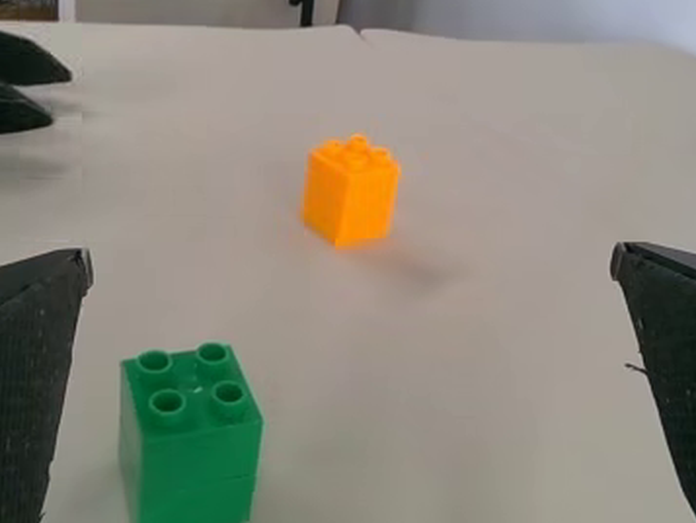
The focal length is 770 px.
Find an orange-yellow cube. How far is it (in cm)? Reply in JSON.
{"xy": [355, 176], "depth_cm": 33.6}
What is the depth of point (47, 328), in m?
0.09
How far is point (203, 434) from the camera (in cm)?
19.2
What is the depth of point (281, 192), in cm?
39.5
